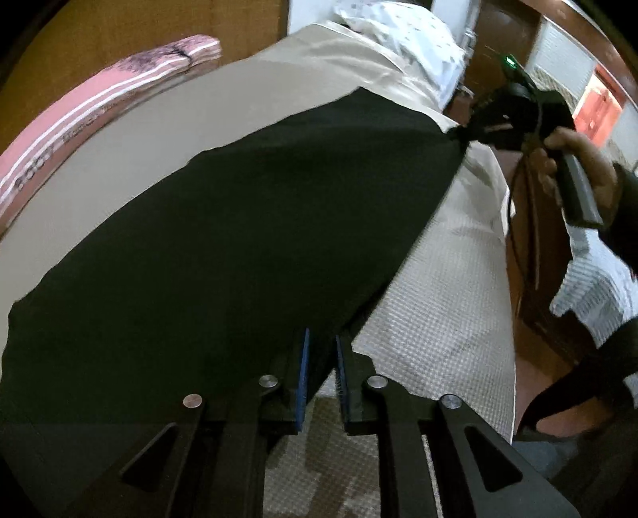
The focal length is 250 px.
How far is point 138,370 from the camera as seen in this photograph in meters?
0.103

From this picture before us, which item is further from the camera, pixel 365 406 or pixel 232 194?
pixel 232 194

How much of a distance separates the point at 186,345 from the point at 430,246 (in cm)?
17.8

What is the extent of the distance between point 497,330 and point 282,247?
6.64 inches

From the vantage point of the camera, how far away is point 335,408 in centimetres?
11.8

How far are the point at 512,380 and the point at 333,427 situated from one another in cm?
14.0

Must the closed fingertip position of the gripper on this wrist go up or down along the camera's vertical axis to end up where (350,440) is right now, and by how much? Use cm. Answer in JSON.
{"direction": "down", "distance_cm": 6.0}

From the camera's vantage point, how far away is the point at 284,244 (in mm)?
152

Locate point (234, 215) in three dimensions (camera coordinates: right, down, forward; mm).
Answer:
(-59, -37, 159)

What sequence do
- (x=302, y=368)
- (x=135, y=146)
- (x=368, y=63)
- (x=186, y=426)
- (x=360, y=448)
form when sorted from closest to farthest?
(x=186, y=426)
(x=302, y=368)
(x=360, y=448)
(x=135, y=146)
(x=368, y=63)

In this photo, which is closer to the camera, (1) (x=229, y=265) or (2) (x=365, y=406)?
(2) (x=365, y=406)

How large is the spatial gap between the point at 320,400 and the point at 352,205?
0.436ft

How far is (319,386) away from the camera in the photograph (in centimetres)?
12.0

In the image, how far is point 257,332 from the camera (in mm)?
125

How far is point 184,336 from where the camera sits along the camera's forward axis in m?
0.118

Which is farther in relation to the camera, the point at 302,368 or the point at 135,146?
the point at 135,146

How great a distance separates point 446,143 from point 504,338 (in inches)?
8.93

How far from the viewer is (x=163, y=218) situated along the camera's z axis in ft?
0.496

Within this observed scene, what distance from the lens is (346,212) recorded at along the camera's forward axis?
17.2cm

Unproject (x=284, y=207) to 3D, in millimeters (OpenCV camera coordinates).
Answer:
(-25, -43, 168)

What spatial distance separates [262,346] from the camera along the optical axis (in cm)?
12.2

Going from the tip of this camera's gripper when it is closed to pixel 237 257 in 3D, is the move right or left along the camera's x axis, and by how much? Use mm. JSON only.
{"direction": "left", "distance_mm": 50}

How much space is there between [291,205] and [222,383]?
0.124m

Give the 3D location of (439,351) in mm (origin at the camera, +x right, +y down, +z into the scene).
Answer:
(75, 52, 136)

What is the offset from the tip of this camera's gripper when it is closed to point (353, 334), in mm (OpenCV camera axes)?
(20, 3, 6)

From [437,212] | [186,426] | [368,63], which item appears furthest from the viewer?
[368,63]

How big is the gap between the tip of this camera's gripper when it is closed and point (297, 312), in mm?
16
